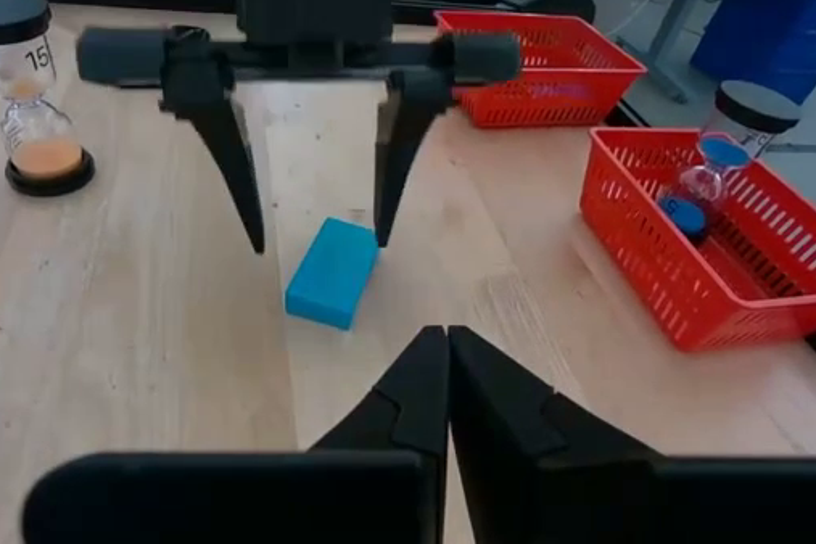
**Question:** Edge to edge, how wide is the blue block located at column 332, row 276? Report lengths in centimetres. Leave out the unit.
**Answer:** 3.4

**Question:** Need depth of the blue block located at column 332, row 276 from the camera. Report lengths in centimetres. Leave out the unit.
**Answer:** 26.8

